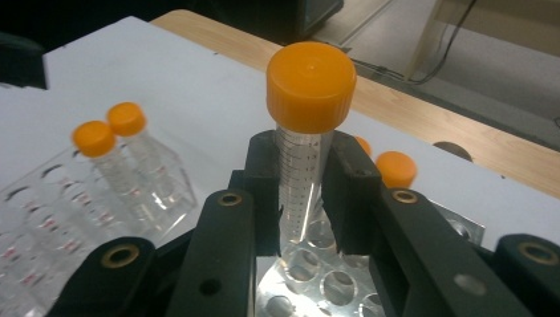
is the spot at (117, 27) behind the spot at (397, 300) depth-wise
Write 1 for yes and 0 for no. Answer: 1
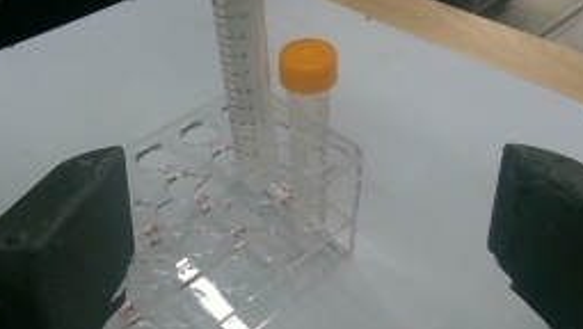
is the spot at (136, 309) behind the spot at (467, 67) depth-wise
Write 1 for yes and 0 for no. Answer: 0
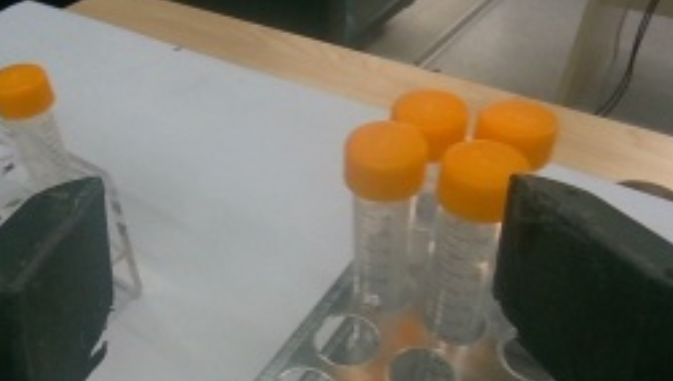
is the spot at (282, 261) behind the spot at (607, 105) depth-wise
Write 1 for yes and 0 for no. Answer: 0
